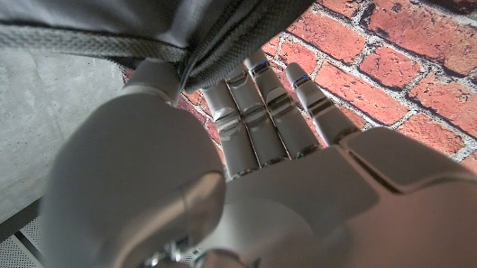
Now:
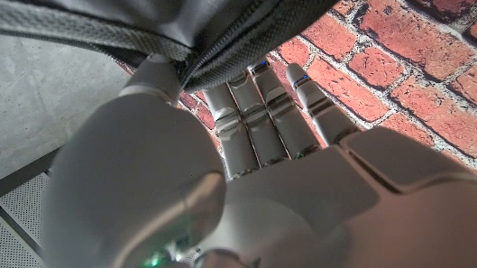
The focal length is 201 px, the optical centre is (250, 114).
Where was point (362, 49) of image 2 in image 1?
[372, 50]
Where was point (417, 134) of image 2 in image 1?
[443, 135]
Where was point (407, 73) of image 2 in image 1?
[424, 70]
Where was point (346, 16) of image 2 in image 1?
[352, 18]
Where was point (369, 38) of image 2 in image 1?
[379, 38]
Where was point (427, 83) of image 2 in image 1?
[449, 79]
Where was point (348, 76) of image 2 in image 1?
[360, 79]
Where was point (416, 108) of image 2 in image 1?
[439, 107]
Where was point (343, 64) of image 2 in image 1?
[353, 67]
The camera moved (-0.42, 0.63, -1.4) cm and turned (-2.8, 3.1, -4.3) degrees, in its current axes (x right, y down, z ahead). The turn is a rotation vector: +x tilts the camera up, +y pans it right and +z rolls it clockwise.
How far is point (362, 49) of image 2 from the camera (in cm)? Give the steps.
Same point in image 1: (372, 50)
Lens distortion: small, but non-square pixels can throw off triangulation
Depth by eye: about 38.8 cm
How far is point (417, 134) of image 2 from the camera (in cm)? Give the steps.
Same point in image 1: (443, 135)
Lens distortion: small
Without the rotation = (443, 135) rotated by (2.8, -3.1, 4.3) degrees = (421, 138)
Shift in x = 421 - 417 = 4 px, too small to triangulate
Depth by eye: about 40.7 cm
